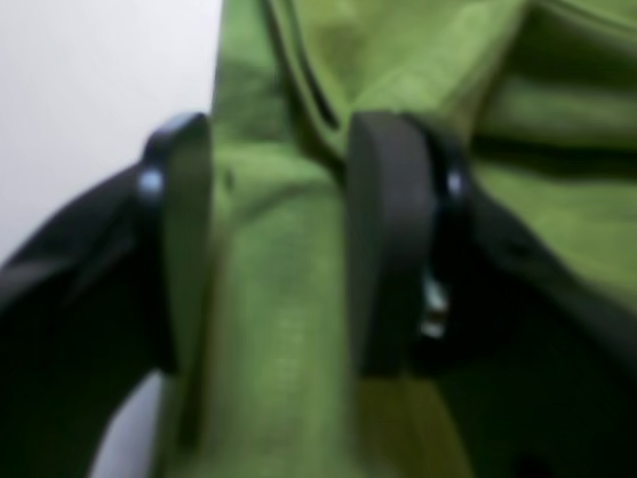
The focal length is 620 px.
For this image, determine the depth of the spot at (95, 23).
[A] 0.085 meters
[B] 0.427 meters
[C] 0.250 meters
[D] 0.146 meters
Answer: [D] 0.146 meters
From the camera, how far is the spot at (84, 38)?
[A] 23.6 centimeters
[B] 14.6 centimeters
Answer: [B] 14.6 centimeters
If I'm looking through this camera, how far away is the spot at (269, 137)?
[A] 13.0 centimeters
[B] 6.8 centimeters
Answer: [A] 13.0 centimeters
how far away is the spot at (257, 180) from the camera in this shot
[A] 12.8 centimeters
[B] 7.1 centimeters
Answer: [A] 12.8 centimeters
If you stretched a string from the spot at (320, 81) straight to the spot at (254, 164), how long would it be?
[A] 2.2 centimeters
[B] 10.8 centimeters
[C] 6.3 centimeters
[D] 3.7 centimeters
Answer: [A] 2.2 centimeters
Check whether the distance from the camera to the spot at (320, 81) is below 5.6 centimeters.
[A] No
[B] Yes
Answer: [A] No
